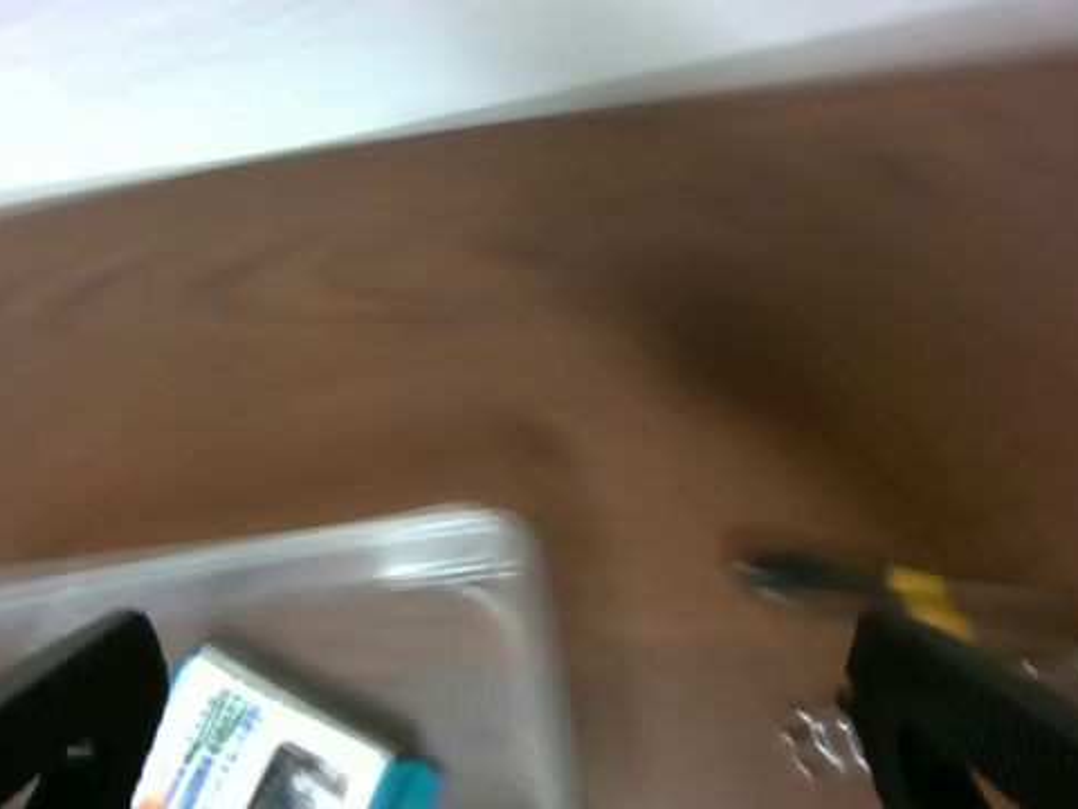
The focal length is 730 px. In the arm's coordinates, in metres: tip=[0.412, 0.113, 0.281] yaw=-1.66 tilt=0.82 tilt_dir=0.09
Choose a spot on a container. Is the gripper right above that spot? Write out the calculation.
Container: at (396, 603)
Going straight down, the gripper lands at: (604, 684)
Offset right in the picture ≈ -0.109 m
Offset up in the picture ≈ 0.040 m
Picture right, in the arm's axes = (cos(yaw), sin(yaw)) = (cos(-1.66), sin(-1.66)) = (-0.089, -0.996)
Picture up, in the arm's axes = (-sin(yaw), cos(yaw)) = (0.996, -0.089)
Move = offset right × picture right + offset up × picture up = -0.109 × (-0.089, -0.996) + 0.040 × (0.996, -0.089) = (0.050, 0.105) m
New position = tip + move = (0.412, 0.113) + (0.050, 0.105) = (0.462, 0.218) m
Length of the move = √(0.050² + 0.105²) = 0.116 m
Lined up (within 0.02 m)? 0.116 ≥ 0.02, so no
